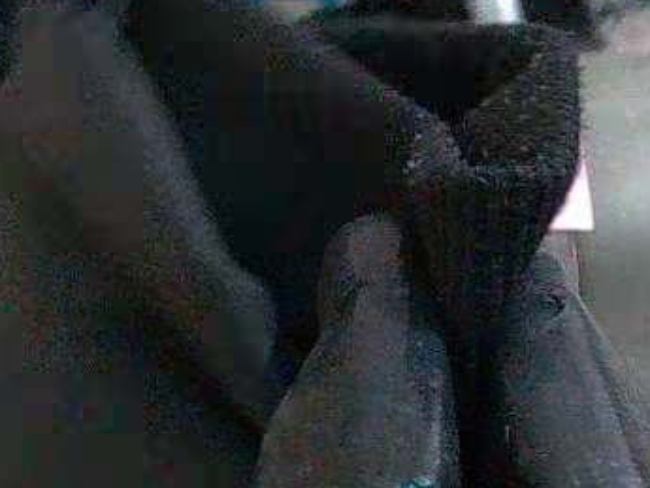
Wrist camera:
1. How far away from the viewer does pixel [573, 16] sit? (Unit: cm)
22.7 centimetres from the camera.
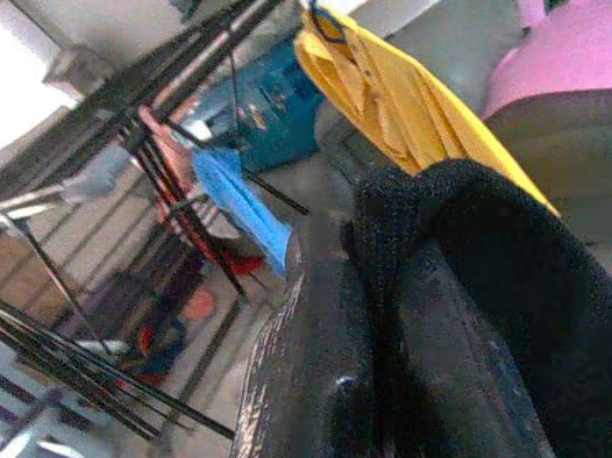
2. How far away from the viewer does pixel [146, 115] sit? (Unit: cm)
47.7 centimetres from the camera.
